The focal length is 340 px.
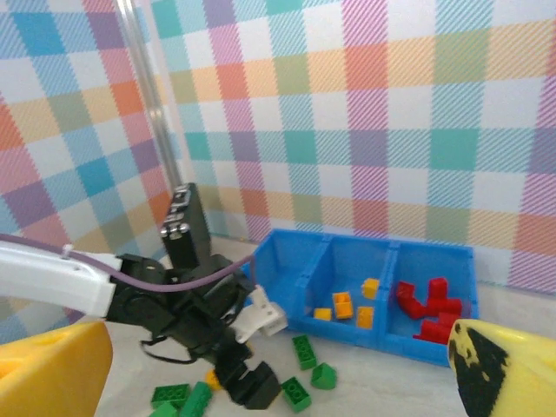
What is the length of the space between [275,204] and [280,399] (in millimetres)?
535

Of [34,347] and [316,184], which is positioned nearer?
[34,347]

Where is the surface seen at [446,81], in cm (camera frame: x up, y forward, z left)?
(24.8, 65.2, -33.2)

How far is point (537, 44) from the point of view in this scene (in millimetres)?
566

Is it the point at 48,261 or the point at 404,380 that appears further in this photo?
the point at 404,380

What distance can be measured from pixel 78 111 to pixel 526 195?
1034 mm

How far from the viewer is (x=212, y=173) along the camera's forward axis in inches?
42.05

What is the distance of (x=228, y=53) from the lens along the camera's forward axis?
33.79 inches

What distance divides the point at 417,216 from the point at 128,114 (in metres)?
0.831

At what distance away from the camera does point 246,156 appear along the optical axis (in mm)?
973

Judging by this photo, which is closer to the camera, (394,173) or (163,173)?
(394,173)

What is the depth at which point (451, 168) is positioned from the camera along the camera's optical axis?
2.348 ft

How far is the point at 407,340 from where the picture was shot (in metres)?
0.584

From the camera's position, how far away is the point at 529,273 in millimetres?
724

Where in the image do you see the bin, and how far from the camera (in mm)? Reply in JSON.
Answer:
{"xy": [334, 329], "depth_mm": 638}

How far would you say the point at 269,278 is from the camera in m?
0.873

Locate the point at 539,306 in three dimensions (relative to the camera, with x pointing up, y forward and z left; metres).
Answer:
(-0.193, 0.676, -0.531)

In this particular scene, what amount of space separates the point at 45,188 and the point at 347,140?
0.726 metres
